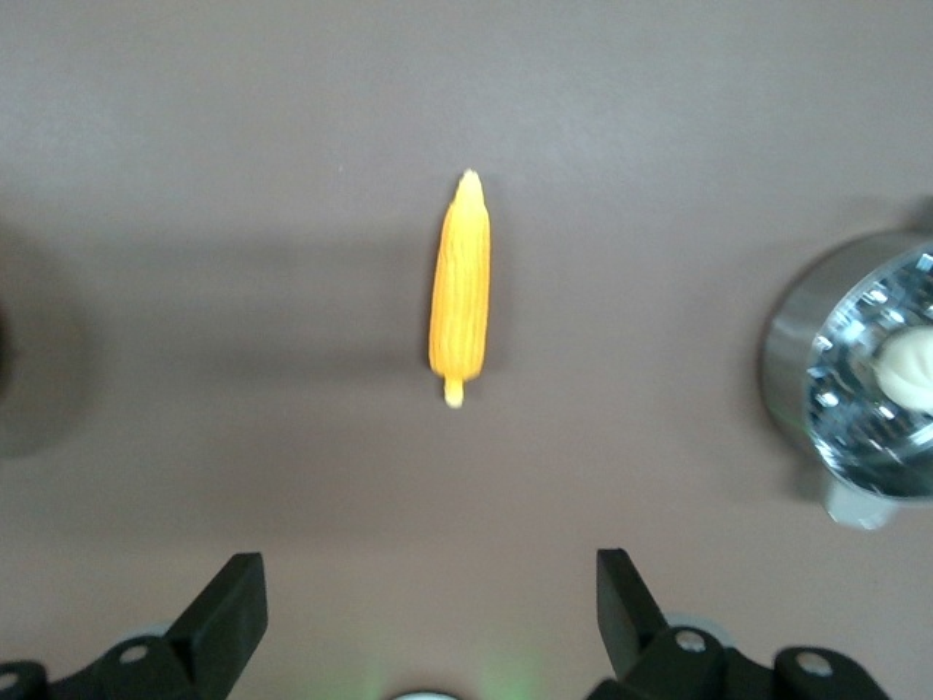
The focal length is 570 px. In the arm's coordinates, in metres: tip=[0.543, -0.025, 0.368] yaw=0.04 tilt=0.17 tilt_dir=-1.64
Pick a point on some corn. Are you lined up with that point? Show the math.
Corn: pixel (461, 277)
Spot straight below the gripper: (461, 310)
Gap right in the picture ≈ 0.001 m
Gap up in the picture ≈ 0.028 m
Picture right, in the arm's axes = (cos(yaw), sin(yaw)) = (cos(0.04), sin(0.04)) = (0.999, 0.040)
Picture up, in the arm's axes = (-sin(yaw), cos(yaw)) = (-0.040, 0.999)
Move = gap right * picture right + gap up * picture up = 0.001 * (0.999, 0.040) + 0.028 * (-0.040, 0.999) = (0.000, 0.028) m
New position = tip + move = (0.543, -0.025) + (0.000, 0.028) = (0.543, 0.003) m
Length of the move = sqrt(0.000^2 + 0.028^2) = 0.028 m
Lined up (within 0.02 m)? 0.028 >= 0.02, so no
